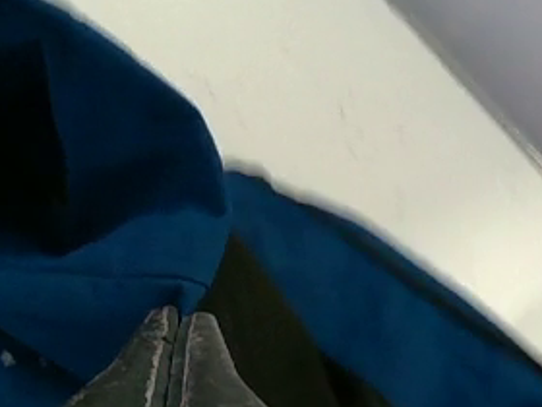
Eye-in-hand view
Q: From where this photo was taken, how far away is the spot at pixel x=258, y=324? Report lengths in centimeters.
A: 40.5 centimeters
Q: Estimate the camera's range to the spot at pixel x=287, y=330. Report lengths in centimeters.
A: 40.8 centimeters
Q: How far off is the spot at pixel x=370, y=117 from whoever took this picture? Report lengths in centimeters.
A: 72.2 centimeters
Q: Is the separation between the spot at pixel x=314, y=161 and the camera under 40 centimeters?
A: no
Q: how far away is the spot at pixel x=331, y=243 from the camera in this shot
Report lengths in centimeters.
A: 47.0 centimeters
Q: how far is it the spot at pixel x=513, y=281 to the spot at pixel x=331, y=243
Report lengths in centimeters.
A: 27.0 centimeters
